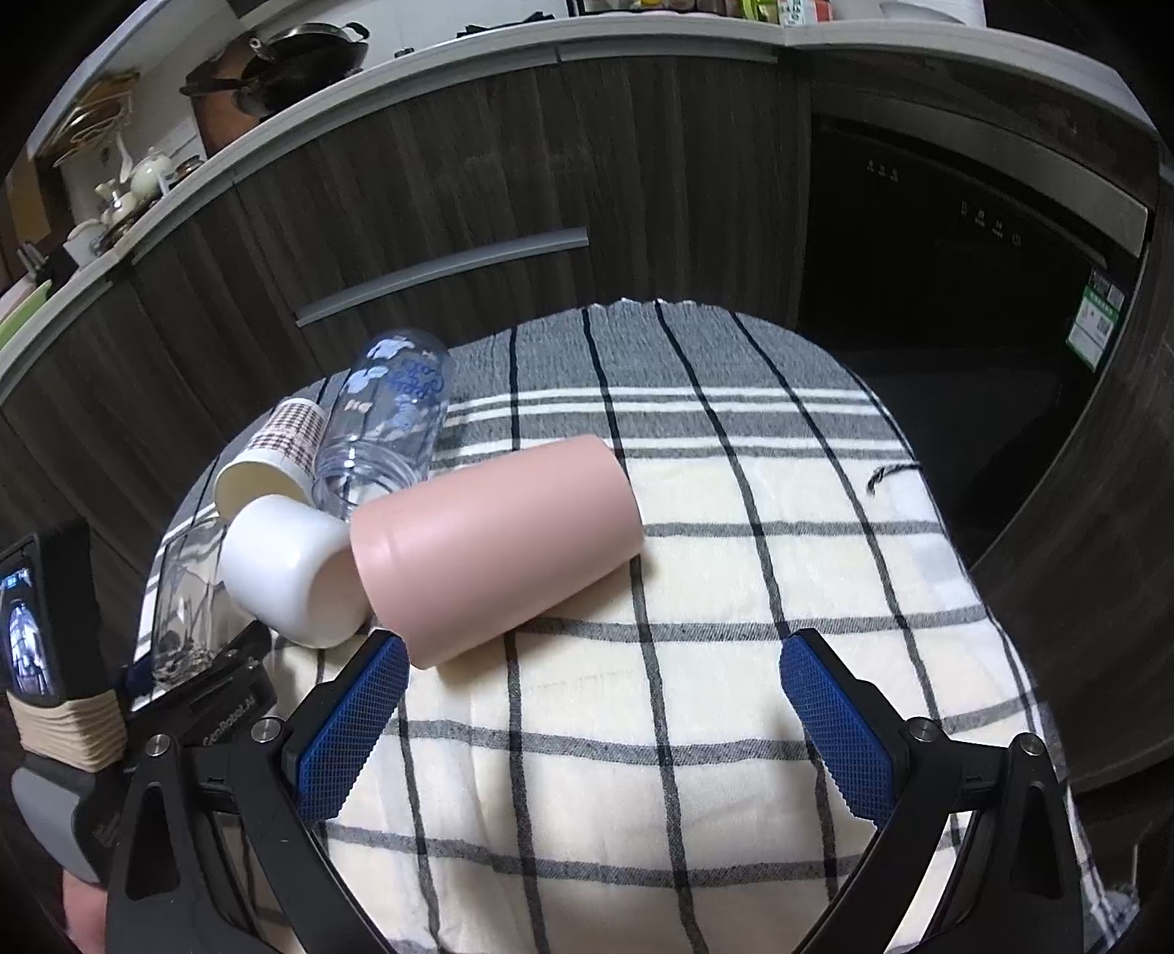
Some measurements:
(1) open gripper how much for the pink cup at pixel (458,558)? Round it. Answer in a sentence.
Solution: It measures about 6 centimetres.
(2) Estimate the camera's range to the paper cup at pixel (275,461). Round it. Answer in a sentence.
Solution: I'd estimate 21 centimetres.
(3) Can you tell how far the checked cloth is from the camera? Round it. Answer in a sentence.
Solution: It's roughly 15 centimetres from the lens.
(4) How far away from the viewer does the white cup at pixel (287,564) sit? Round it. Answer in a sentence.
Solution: It's roughly 16 centimetres from the lens.
